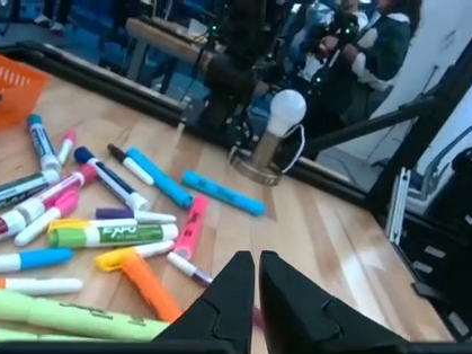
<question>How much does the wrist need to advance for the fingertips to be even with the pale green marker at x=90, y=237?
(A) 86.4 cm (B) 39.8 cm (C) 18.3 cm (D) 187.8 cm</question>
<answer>C</answer>
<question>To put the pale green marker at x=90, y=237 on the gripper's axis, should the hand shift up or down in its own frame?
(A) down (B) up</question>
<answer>A</answer>
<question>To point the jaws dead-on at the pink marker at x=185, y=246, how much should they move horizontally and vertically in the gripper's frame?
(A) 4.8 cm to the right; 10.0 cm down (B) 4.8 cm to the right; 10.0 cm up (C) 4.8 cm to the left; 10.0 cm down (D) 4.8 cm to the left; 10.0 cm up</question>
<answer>C</answer>
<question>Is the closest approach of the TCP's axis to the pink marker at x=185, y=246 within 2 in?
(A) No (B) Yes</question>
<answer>A</answer>
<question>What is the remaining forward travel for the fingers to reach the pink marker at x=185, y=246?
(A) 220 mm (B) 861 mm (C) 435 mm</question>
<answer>A</answer>
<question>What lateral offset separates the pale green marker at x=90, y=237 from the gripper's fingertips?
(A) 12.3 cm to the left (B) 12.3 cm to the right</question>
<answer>A</answer>
